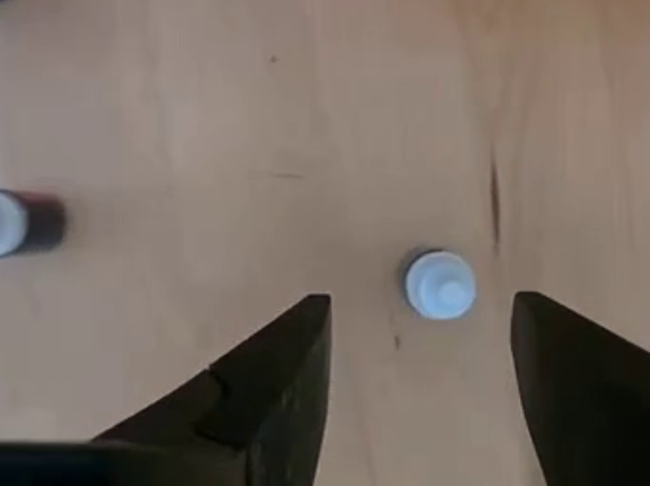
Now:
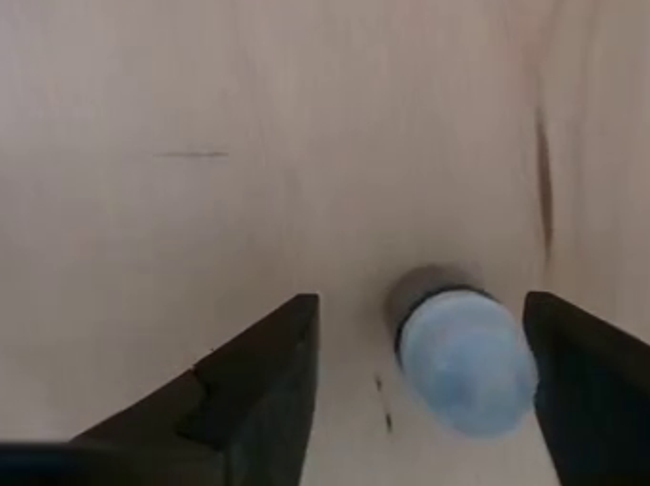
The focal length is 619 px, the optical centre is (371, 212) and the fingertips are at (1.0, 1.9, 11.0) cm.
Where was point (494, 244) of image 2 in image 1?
[463, 235]
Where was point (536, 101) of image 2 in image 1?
[490, 152]
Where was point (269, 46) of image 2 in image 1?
[332, 113]
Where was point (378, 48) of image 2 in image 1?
[397, 117]
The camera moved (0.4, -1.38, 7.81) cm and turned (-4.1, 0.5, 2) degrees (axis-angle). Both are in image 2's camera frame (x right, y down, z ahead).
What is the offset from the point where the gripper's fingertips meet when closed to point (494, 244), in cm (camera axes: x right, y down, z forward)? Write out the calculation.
Match in image 1: (463, 235)
Lens distortion: small
Without the rotation = (463, 235) rotated by (4.1, -0.5, -2) degrees = (457, 188)
Shift in y = 188 − 244 = -56 px
Pixels from centre = 188 − 212 = -24 px
Depth = (focal length × move down − pixels from centre × move ahead) ÷ shift = (619 × (-1.38) − (-24) × 7.81) ÷ (-56) = (-854.22 − (-187.44)) ÷ (-56) = -666.78 ÷ (-56) = 11.9 cm
Right of the camera = (x − centre x) × depth ÷ focal length = (494 − 371) × 11.9 ÷ 619 = 2.4 cm
Down from the camera = (y − centre y) × depth ÷ focal length = (244 − 212) × 11.9 ÷ 619 = 0.6 cm
From the fingertips = (right, down, depth) − fingertips = (2.4, 0.6, 11.9) − (1.0, 1.9, 11.0) = (1.4, -1.3, 0.9) cm
Is that point where the fingertips would close? maybe
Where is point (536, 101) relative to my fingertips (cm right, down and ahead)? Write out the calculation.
Match in image 1: (490, 152)
Lens distortion: small
Without the rotation = (490, 152) rotated by (4.1, -0.5, -2) degrees = (483, 103)
Shift in x = 483 − 536 = -53 px
Pixels from centre = 483 − 371 = 112 px
Depth = (focal length × move right − pixels from centre × move ahead) ÷ shift = (619 × 0.4 − 112 × 7.81) ÷ (-53) = (247.6 − 874.72) ÷ (-53) = -627.12 ÷ (-53) = 11.8 cm
Right of the camera = (x − centre x) × depth ÷ focal length = (536 − 371) × 11.8 ÷ 619 = 3.1 cm
Down from the camera = (y − centre y) × depth ÷ focal length = (101 − 212) × 11.8 ÷ 619 = -2.1 cm
From the fingertips = (right, down, depth) − fingertips = (3.1, -2.1, 11.8) − (1.0, 1.9, 11.0) = (2.1, -4.0, 0.8) cm
Is that point where the fingertips would close? no
